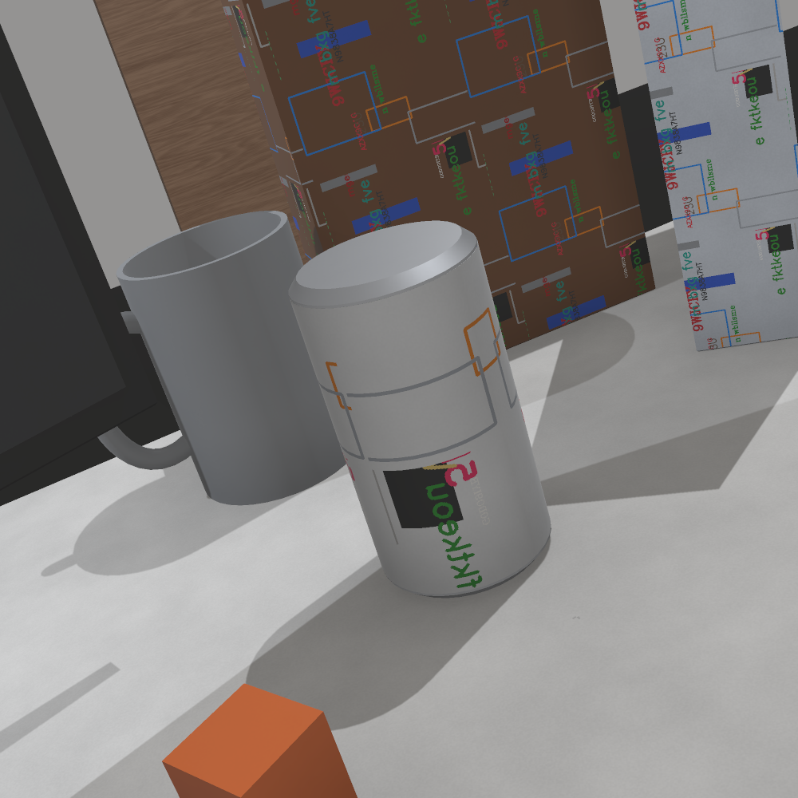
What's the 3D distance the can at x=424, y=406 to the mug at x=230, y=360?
My estimate is 14.1 cm.
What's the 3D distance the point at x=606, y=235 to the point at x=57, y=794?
My estimate is 37.8 cm.
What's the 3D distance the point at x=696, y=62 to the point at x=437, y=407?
My estimate is 20.5 cm.
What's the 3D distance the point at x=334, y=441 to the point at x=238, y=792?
My estimate is 23.4 cm.
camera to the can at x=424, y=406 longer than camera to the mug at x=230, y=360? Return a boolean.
false
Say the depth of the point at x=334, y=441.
It's roughly 49.7 cm from the lens.
